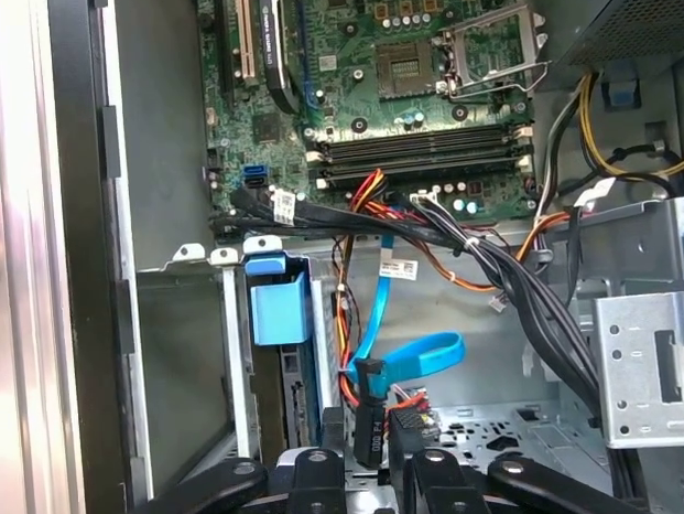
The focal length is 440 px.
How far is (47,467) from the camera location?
1.212 feet

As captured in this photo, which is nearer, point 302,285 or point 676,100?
point 302,285

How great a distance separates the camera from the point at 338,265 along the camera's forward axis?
0.949 ft

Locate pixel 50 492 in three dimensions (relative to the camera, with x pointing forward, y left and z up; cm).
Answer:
(36.9, 25.1, -20.2)

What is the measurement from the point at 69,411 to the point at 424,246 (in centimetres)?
32.9

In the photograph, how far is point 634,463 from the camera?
188 millimetres

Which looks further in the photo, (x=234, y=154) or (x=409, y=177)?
(x=234, y=154)

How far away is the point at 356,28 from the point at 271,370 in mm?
266

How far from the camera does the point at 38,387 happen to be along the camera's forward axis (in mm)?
372

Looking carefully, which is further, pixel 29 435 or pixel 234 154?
pixel 29 435

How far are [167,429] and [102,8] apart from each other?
209 millimetres

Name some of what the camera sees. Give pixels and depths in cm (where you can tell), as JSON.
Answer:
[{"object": "motherboard", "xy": [431, 89], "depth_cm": 32.4}, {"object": "flat blue wire", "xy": [414, 353]}]

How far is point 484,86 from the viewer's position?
32.0 centimetres

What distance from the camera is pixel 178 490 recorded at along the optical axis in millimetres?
96

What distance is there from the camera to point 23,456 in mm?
372

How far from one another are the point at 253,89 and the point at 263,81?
0.010 m

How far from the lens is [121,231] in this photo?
188mm

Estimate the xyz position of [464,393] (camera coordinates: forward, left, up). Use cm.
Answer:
(33.5, -9.4, -10.4)
